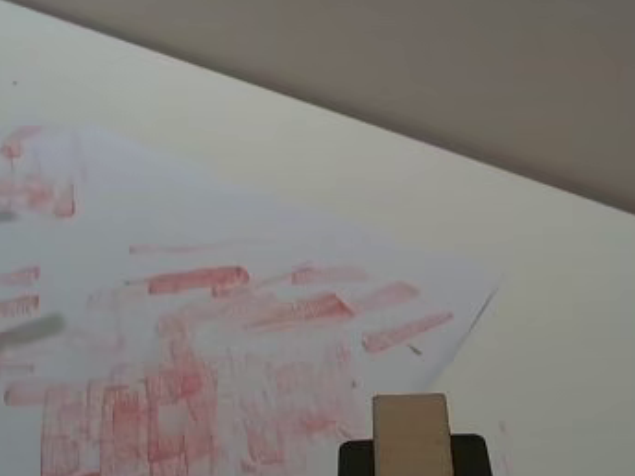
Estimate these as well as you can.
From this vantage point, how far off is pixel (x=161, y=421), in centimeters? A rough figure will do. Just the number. 26
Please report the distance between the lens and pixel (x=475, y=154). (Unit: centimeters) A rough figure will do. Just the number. 41
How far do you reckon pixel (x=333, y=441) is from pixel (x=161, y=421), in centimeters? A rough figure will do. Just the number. 6
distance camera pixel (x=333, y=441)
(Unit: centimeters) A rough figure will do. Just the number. 26
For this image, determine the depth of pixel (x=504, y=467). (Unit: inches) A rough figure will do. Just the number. 10
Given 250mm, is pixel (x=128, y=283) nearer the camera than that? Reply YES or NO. NO
